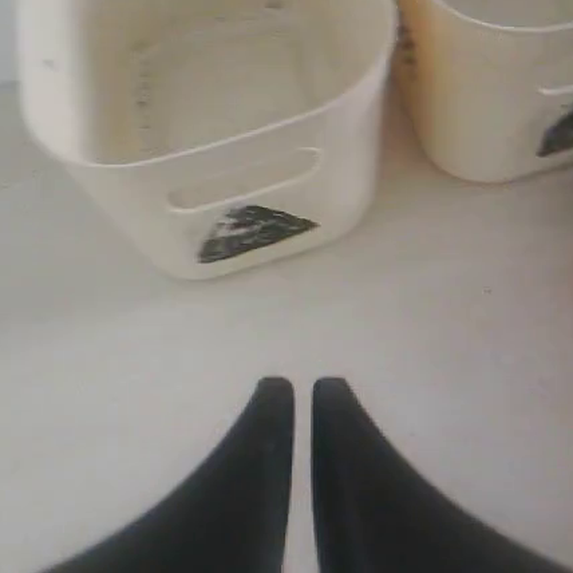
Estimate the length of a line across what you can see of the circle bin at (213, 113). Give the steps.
Physical span ≈ 17.8 cm
Edges: (32, 132), (379, 132)
Span in pixels = 379 − 32 = 347 px
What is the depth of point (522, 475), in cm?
35.3
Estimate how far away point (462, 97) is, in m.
0.345
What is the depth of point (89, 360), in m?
0.429
